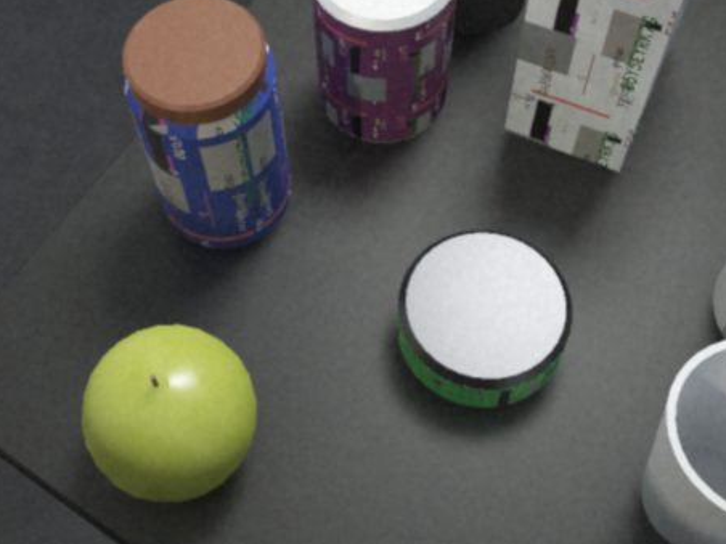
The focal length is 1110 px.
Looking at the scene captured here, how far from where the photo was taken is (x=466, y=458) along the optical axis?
0.552 meters

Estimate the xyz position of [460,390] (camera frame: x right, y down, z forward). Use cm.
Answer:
(4.6, 5.7, 54.2)

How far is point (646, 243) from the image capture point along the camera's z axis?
1.972 ft

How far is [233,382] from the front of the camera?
1.654 ft

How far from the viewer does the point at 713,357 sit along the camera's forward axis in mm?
466

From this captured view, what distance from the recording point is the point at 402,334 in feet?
1.807

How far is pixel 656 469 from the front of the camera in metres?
0.490

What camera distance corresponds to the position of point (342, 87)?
589mm

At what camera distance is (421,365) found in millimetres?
545

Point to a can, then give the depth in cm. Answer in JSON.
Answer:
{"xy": [383, 26], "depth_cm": 53.3}
